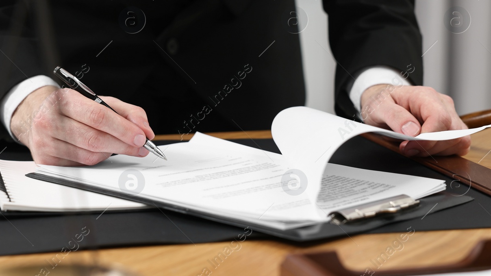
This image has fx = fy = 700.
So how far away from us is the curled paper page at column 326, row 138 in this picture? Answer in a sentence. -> The camera is separated from the curled paper page at column 326, row 138 by 25.3 inches.
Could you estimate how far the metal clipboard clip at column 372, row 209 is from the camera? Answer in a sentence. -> From the lens, the metal clipboard clip at column 372, row 209 is about 23.2 inches away.
